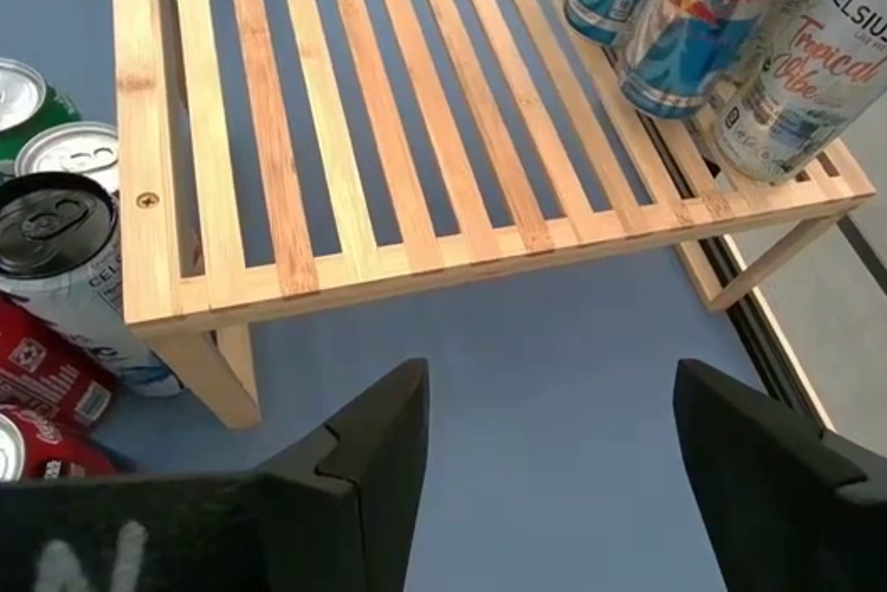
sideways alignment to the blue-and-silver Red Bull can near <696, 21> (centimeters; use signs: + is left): -7.8
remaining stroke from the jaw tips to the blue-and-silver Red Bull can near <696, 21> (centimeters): 18.4
